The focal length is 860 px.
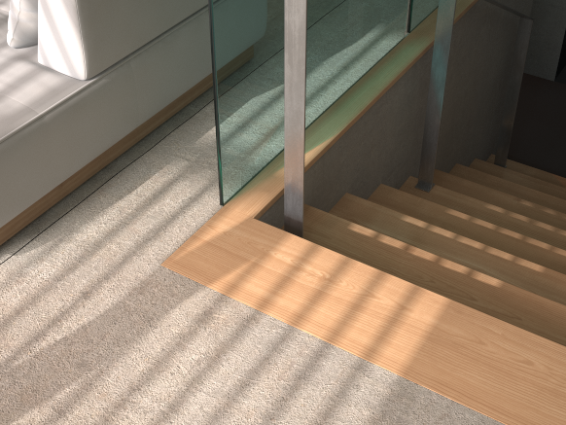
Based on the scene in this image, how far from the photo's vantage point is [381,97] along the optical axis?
332cm

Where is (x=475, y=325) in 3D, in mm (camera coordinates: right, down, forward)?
(523, 306, 2353)

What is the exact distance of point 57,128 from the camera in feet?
8.34

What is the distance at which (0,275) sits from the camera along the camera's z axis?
8.22 feet

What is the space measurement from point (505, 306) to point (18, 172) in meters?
1.50

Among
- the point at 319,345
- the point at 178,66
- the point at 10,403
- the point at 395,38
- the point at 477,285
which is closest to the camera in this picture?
the point at 10,403

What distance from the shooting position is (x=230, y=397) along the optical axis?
2171 mm

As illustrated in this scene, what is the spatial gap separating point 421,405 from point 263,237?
29.2 inches

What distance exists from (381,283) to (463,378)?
387 mm

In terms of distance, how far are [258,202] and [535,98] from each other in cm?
384

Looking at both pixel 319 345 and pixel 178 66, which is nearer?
pixel 319 345

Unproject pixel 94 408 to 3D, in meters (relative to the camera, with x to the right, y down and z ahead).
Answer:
(-0.46, 0.48, 2.14)

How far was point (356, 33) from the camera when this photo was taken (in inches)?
125

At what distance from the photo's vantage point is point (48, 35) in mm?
2572

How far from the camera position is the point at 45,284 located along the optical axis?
2.48 meters

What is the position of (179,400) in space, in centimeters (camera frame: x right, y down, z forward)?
(-26, 46, 216)

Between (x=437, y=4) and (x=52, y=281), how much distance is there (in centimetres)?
221

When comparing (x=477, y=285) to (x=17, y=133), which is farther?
(x=477, y=285)

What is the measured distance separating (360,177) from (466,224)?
1.53 ft

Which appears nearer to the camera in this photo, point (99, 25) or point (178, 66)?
point (99, 25)

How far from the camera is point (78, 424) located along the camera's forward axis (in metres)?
2.11

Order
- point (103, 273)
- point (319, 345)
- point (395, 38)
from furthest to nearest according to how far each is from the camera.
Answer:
point (395, 38), point (103, 273), point (319, 345)

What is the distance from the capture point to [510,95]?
189 inches
